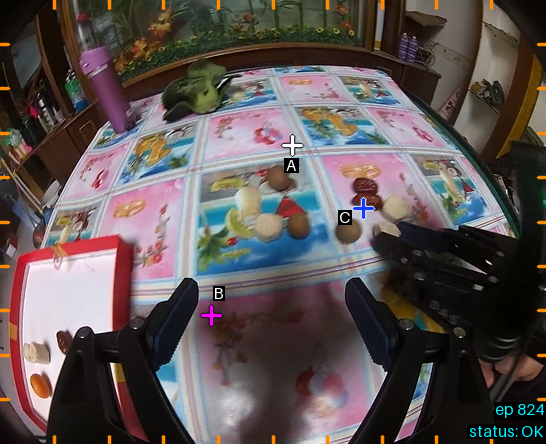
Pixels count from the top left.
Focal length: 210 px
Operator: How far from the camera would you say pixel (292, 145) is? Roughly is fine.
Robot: 0.25 m
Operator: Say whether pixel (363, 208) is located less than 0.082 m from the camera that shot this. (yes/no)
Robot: no
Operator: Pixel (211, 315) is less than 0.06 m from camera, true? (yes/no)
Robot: no
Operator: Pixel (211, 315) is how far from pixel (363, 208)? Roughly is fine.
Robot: 0.17 m
